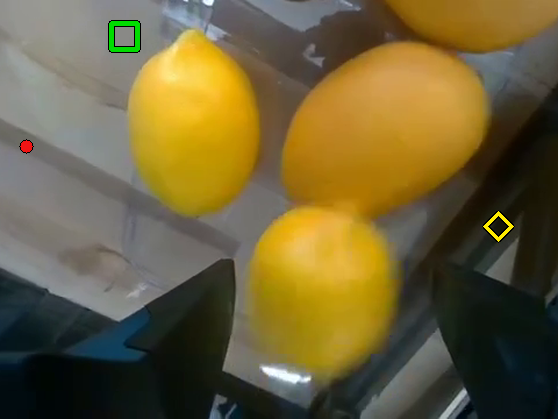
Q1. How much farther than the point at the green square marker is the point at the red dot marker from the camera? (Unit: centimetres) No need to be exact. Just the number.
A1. 3

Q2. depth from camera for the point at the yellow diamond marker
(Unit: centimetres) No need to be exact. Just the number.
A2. 17

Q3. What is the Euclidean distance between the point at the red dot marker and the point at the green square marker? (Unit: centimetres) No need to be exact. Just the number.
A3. 8

